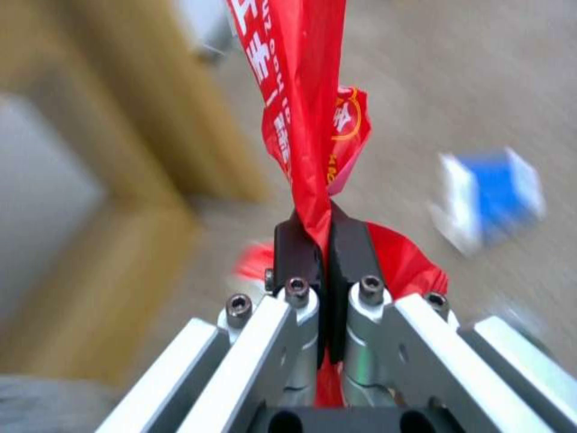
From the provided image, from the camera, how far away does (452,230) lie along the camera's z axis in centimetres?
46.9

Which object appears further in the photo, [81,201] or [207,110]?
[81,201]

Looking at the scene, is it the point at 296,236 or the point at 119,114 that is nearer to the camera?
the point at 296,236

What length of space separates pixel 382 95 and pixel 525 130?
0.312 metres

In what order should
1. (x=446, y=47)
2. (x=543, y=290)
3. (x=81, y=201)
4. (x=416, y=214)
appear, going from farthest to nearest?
(x=81, y=201)
(x=446, y=47)
(x=416, y=214)
(x=543, y=290)

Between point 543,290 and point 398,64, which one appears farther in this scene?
point 398,64

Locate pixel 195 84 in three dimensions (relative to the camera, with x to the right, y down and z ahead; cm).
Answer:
(-17.4, -17.9, 53.7)

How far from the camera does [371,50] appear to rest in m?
0.867

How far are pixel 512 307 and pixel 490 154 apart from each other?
8.80 inches

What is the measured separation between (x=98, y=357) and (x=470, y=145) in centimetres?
77.8

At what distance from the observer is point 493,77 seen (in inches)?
23.66

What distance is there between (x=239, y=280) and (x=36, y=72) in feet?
1.420

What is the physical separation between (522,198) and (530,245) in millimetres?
54

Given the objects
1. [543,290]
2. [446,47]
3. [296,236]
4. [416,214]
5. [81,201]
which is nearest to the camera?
[296,236]

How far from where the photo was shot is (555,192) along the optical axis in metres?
0.430

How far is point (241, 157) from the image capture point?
24.34 inches

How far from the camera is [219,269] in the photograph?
0.674 meters

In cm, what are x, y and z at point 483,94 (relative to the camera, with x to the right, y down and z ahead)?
(39.9, -18.3, 58.8)

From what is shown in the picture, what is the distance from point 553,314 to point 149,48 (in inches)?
27.30

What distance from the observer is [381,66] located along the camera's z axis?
801mm

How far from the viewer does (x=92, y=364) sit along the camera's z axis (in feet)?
1.829

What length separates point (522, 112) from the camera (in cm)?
52.5

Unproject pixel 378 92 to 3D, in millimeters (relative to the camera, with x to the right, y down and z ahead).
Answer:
(231, -233, 748)
